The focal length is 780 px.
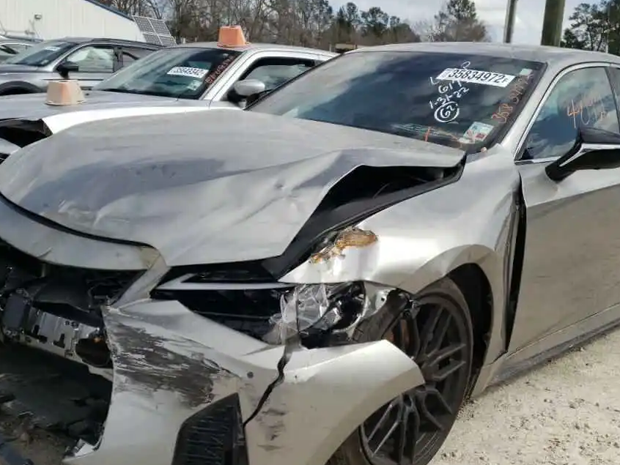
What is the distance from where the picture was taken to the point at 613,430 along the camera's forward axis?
340 cm

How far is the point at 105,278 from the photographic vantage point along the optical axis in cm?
244

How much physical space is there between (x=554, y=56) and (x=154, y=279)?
2.38 metres

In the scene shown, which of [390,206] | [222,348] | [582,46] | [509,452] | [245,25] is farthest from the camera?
[245,25]

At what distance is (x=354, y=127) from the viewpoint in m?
3.44

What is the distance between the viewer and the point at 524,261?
10.0 feet

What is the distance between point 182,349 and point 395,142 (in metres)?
1.39

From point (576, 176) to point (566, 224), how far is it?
234 millimetres

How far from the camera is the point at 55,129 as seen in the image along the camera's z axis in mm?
4811

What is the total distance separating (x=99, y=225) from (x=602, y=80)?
2709mm

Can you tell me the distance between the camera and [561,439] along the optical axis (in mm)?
3264

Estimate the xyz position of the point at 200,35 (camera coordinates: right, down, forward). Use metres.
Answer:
(-9.68, -17.42, 68.94)

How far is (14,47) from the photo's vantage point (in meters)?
14.1

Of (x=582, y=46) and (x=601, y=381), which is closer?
(x=601, y=381)

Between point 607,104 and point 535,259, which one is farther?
point 607,104

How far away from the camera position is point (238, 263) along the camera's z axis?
7.42 ft

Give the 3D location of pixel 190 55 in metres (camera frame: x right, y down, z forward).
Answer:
(-1.04, -1.54, 6.79)

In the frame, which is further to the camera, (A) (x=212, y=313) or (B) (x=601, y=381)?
(B) (x=601, y=381)

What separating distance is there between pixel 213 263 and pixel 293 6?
79.8 meters

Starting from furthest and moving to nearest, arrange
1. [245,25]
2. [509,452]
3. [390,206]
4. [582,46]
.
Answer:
1. [245,25]
2. [582,46]
3. [509,452]
4. [390,206]

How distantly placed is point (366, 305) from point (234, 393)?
0.48m

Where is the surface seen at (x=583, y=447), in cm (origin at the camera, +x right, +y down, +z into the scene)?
(112, 88, 321)

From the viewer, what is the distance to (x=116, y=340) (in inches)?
86.6
